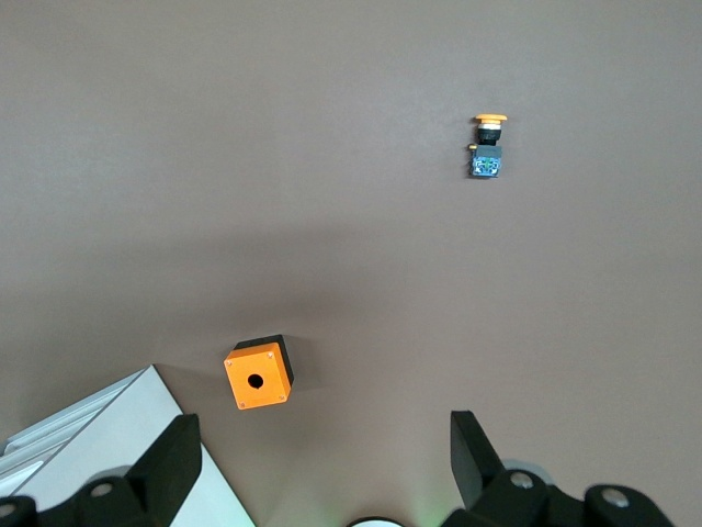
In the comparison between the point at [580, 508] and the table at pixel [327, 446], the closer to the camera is the point at [580, 508].
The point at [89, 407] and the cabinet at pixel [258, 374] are 25.7cm apart.
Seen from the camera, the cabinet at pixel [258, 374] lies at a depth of 59.0cm.
